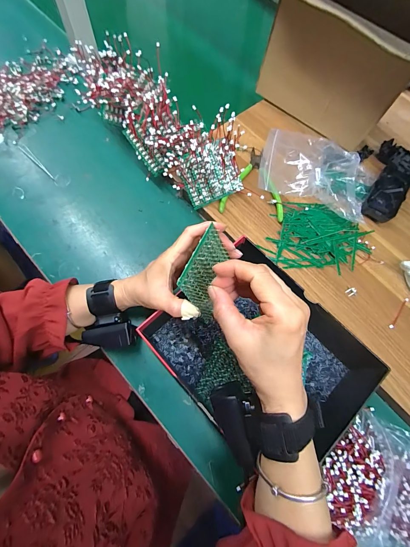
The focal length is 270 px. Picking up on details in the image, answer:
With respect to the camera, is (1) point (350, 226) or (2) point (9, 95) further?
(2) point (9, 95)

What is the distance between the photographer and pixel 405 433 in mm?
365

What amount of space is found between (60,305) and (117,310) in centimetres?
7.1

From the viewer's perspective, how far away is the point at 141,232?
454 millimetres

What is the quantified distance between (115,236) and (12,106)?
1.115ft

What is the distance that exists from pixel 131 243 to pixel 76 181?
15.9 centimetres

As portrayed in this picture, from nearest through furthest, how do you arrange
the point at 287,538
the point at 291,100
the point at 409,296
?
the point at 287,538 → the point at 409,296 → the point at 291,100

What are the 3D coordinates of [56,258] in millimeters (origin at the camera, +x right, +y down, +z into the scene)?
(-235, -23, 424)

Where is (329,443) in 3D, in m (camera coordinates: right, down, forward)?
(0.132, 0.180, 0.283)

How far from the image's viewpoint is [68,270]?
1.370 ft

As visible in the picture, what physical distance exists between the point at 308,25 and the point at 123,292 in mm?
478

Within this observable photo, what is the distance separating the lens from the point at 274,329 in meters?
0.202

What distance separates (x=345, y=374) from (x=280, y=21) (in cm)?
54.3

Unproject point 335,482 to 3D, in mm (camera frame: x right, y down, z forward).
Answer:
(160, 256, 328)

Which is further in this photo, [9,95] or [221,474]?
[9,95]

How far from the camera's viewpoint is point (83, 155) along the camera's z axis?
497mm

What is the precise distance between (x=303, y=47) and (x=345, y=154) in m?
0.182

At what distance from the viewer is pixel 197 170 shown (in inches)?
16.22

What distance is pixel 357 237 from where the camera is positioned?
0.434 meters

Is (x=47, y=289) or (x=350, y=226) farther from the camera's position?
(x=350, y=226)

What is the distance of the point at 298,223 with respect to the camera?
0.434 meters

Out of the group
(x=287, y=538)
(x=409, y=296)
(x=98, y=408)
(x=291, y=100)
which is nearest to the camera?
(x=287, y=538)

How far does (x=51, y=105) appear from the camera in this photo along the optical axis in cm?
53.1
